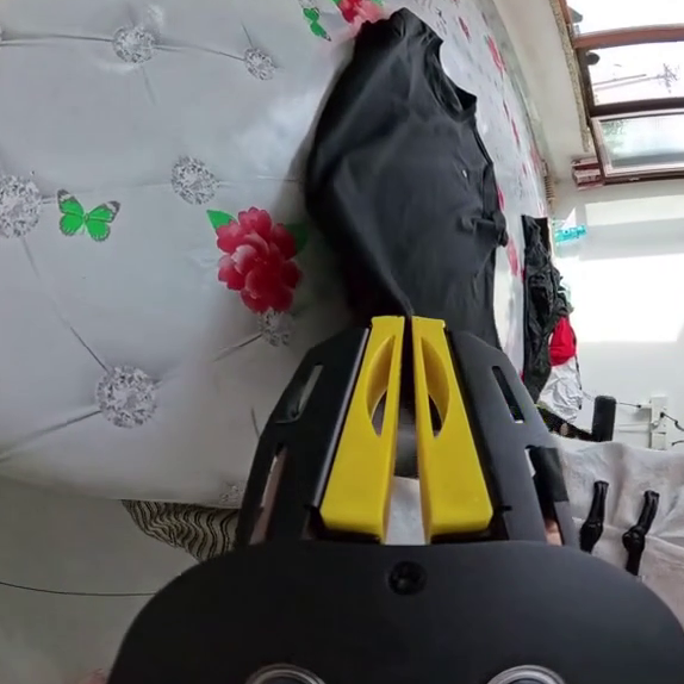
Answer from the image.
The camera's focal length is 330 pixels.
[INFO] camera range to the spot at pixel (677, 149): 60.8 in
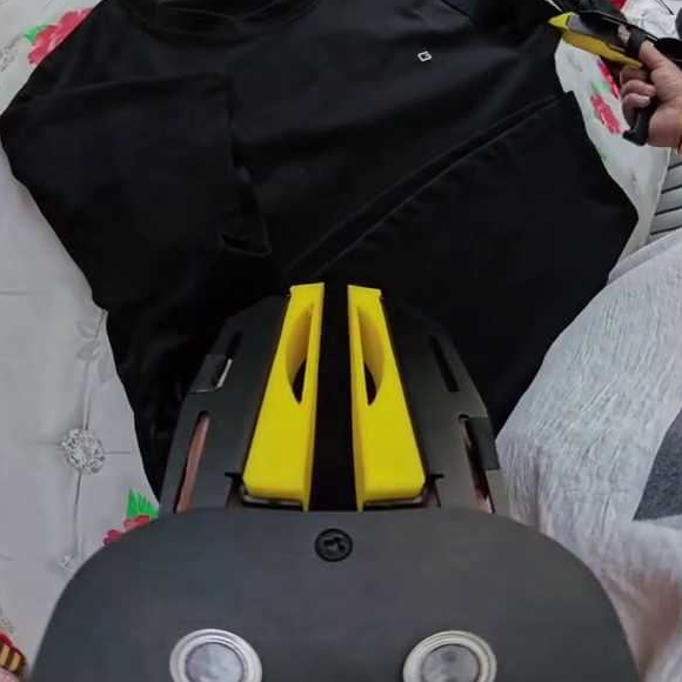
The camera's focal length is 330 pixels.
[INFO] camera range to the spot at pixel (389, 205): 9.8 in
